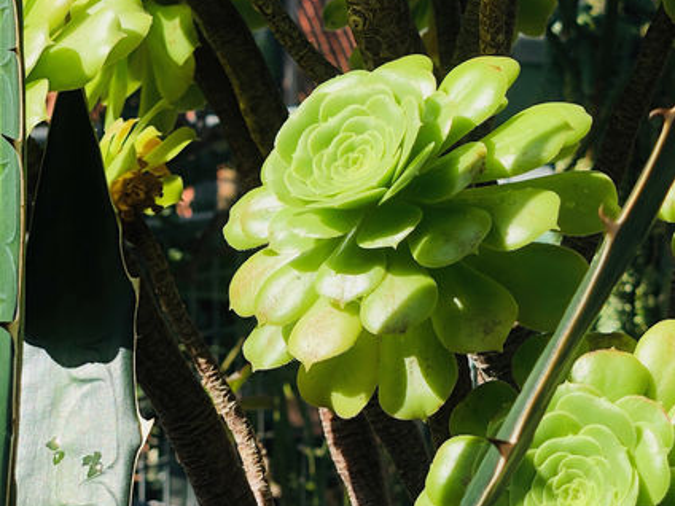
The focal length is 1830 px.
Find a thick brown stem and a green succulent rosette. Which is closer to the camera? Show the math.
Thick brown stem: at (202, 360), depth ≈ 106.0 cm
Green succulent rosette: at (409, 231), depth ≈ 84.2 cm
Compare the depths: 84.2 < 106.0
Closer: green succulent rosette
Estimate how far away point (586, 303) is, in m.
0.678
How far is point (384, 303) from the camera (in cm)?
82.9
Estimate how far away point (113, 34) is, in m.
0.885
